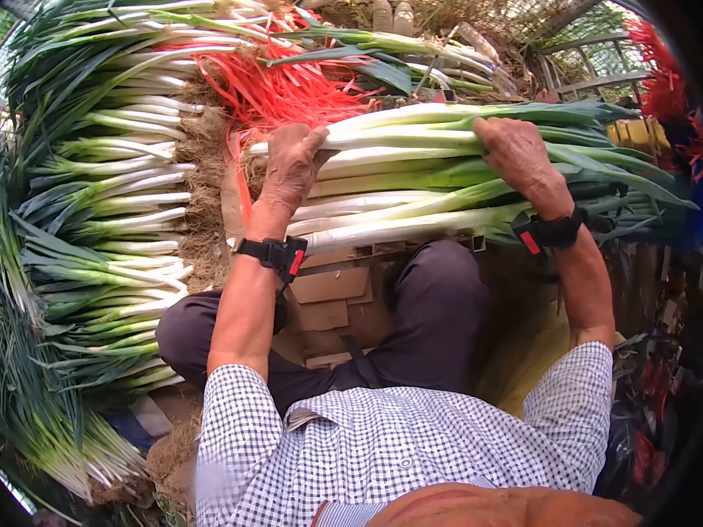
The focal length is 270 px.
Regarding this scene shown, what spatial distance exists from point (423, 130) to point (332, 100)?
18.70 inches

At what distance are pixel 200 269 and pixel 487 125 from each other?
76.3cm

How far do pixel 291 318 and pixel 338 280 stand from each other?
18.6cm

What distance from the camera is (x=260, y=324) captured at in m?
0.325

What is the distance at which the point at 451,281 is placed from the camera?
360 millimetres

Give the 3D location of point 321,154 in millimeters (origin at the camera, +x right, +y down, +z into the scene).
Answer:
(-43, -162, 377)

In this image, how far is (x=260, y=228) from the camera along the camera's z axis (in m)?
0.350

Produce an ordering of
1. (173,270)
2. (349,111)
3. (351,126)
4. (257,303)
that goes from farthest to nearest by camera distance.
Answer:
(349,111)
(173,270)
(351,126)
(257,303)

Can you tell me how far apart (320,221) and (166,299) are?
1.870ft

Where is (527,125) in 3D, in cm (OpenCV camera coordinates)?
(23.4, -17.4, 25.9)

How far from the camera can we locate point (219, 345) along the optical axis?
0.299 metres

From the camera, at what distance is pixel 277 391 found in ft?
1.485

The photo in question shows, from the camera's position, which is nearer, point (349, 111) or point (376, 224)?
point (376, 224)

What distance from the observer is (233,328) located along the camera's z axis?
12.02 inches

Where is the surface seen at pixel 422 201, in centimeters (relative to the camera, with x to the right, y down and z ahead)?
(11.4, -9.8, 41.0)

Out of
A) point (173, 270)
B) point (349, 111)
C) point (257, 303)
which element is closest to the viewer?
point (257, 303)

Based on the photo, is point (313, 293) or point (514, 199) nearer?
point (514, 199)

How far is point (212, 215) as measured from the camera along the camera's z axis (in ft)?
2.310

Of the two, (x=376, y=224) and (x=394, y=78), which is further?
(x=394, y=78)

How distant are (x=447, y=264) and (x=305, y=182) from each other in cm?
23.1

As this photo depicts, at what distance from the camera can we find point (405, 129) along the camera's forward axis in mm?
381

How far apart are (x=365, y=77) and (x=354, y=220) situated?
57.6cm

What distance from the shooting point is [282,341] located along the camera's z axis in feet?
2.675
